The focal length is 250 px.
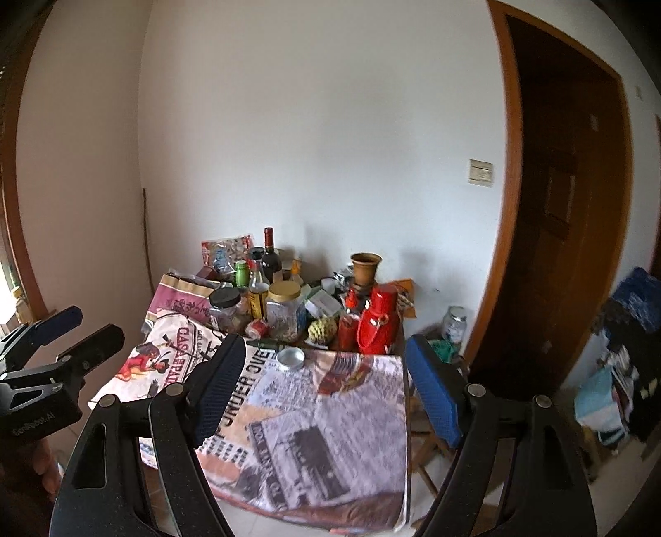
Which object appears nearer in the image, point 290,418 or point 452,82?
point 290,418

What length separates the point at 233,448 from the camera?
379 mm

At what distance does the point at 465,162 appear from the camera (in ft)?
2.256

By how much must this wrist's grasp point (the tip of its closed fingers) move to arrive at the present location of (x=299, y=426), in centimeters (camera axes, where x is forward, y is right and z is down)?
(31.1, -4.8, 26.9)

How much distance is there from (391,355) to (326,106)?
0.779 meters

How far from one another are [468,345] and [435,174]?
72.6cm

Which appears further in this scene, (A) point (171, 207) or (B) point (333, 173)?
(A) point (171, 207)

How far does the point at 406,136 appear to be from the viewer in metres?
0.700

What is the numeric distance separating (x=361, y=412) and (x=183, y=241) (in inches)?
39.07

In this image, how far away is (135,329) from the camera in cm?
97.4

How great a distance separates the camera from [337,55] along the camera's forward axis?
614mm

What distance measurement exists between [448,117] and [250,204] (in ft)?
2.510

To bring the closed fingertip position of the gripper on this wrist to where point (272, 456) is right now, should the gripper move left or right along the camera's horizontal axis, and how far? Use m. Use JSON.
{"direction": "left", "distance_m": 0.093}

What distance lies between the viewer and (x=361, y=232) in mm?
864

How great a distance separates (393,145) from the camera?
28.40 inches

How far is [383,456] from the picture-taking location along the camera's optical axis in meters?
0.368

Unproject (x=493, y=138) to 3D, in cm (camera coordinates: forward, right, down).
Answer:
(62.4, 57.5, -45.4)

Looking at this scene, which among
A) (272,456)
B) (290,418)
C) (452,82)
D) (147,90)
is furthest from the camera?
(147,90)

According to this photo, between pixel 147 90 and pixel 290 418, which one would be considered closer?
pixel 290 418

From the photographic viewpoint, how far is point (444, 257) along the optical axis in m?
0.839

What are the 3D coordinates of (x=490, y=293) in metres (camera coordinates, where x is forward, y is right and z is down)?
(0.837, 0.656, 0.077)

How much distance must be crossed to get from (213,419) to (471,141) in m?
0.922

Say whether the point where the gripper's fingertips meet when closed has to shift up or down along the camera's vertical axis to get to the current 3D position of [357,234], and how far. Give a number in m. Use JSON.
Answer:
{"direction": "up", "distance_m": 0.173}

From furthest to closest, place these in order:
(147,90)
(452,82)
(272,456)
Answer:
1. (147,90)
2. (452,82)
3. (272,456)

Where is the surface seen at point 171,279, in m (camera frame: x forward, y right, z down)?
(0.722, -0.494, 0.020)

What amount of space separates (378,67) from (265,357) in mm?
948

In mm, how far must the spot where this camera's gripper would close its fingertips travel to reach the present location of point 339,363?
512
